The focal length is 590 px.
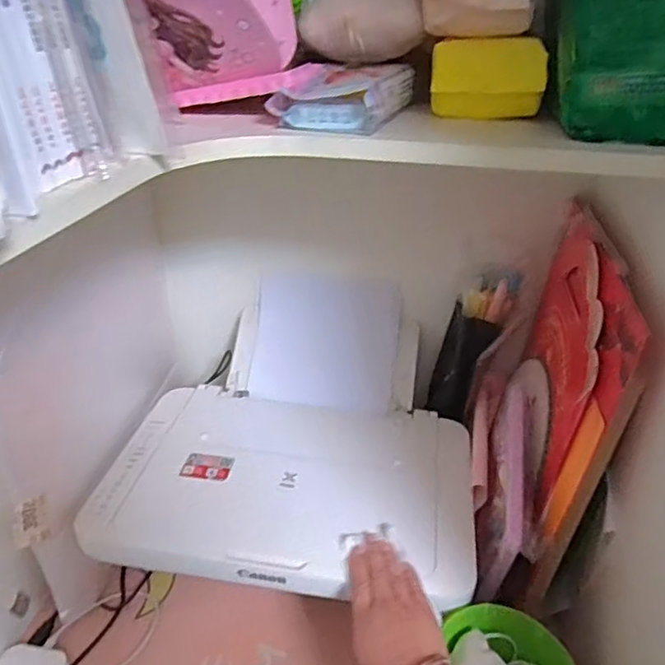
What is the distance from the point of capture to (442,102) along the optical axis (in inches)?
22.03

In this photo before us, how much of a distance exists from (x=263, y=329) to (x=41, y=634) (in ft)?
1.558

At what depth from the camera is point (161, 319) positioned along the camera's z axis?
88.8 cm

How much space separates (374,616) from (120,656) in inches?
12.21

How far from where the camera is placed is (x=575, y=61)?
1.525 ft

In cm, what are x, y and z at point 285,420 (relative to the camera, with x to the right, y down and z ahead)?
(-6.2, 11.7, 77.7)

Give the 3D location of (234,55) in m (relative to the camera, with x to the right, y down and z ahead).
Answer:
(-0.086, -0.245, 0.520)

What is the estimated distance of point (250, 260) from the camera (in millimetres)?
925

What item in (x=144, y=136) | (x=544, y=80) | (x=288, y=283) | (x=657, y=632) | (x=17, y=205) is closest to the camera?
(x=17, y=205)

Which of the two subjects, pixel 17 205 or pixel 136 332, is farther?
pixel 136 332

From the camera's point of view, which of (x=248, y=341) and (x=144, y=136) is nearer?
(x=144, y=136)

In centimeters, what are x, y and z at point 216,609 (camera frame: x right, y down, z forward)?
(-13.7, 32.6, 69.4)

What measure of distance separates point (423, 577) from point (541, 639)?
117 millimetres

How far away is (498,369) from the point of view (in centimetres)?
88.1

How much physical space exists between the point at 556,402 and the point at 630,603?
19.4cm

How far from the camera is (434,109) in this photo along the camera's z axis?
0.567 metres

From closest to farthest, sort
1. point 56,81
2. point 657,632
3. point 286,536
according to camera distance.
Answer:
point 56,81 < point 657,632 < point 286,536

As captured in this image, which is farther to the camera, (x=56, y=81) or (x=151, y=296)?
(x=151, y=296)

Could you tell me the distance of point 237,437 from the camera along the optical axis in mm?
750

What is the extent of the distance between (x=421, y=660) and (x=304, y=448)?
0.979ft

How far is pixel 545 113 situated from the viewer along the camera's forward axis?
54.7 centimetres

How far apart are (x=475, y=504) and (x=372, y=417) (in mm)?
196

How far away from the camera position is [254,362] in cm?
88.6
